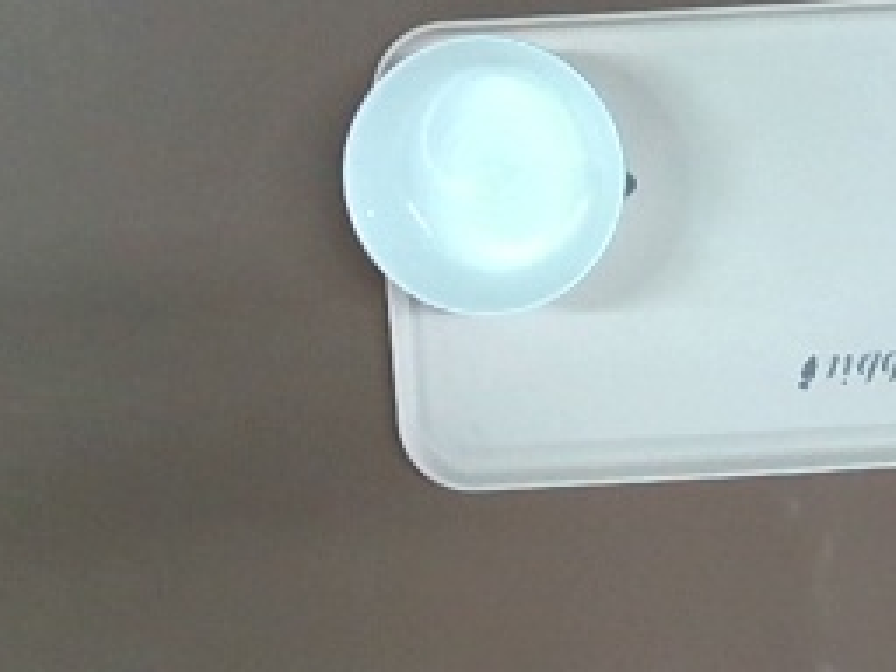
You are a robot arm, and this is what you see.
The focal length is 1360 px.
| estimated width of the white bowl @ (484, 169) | 12 centimeters |
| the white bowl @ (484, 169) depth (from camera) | 61 centimeters |
